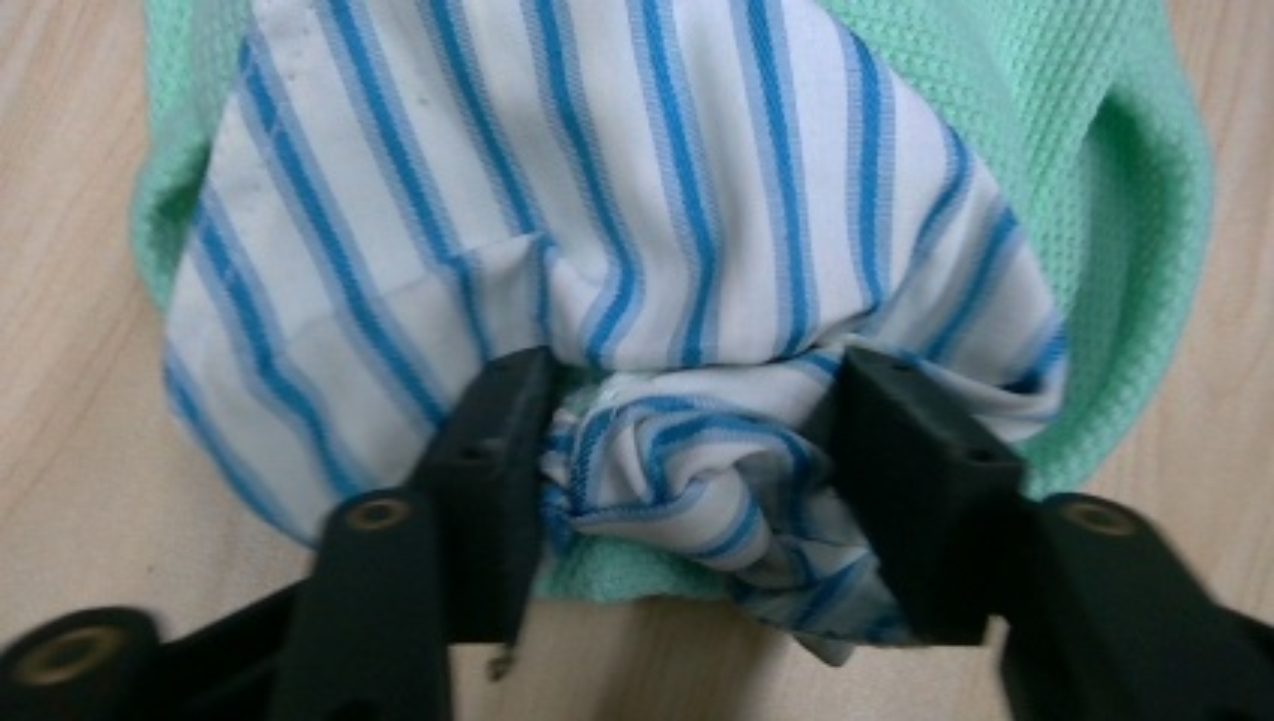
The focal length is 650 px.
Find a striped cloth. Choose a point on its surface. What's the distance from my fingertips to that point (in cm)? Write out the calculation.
Where the fingertips would meet: pixel (692, 404), depth ≈ 11.4 cm
Striped cloth: pixel (638, 184), depth ≈ 8.1 cm
Ahead = object depth - fingertip depth = 8.1 - 11.4 = -3.3 cm
Right of the fingertips ≈ -0.9 cm
Down from the fingertips ≈ -2.9 cm
Distance = sqrt(ahead^2 + right^2 + down^2) = sqrt((-3.3)^2 + (-0.9)^2 + (-2.9)^2) = 4.5 cm
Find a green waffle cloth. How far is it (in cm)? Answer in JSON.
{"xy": [1050, 79], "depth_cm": 11.0}
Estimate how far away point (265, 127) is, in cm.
8.2
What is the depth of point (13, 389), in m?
0.106
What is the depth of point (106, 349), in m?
0.107
